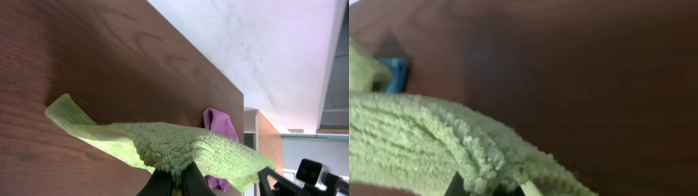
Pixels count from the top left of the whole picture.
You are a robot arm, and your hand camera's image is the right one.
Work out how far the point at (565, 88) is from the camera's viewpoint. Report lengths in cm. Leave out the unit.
34.9

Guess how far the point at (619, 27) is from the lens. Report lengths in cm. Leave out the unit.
33.2

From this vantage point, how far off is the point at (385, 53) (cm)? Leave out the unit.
59.7

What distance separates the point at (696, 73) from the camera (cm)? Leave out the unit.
28.2

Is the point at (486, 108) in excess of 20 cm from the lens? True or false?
true

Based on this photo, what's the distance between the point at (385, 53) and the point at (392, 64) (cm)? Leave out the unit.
8.2

